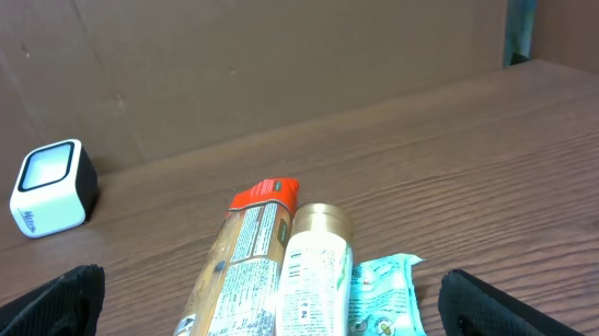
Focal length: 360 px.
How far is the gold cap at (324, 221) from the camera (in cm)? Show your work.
Real size ~ 4.4 cm
Edge pixels: (294, 218), (352, 225)
Size in the image = sqrt((352 - 294)**2 + (225 - 218)**2) = 58 px
Depth = focal length * real size / size in the image = 360 * 4.4 / 58 = 27.3 cm
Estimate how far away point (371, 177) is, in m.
0.435
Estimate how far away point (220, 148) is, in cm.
61.8
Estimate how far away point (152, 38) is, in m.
0.551
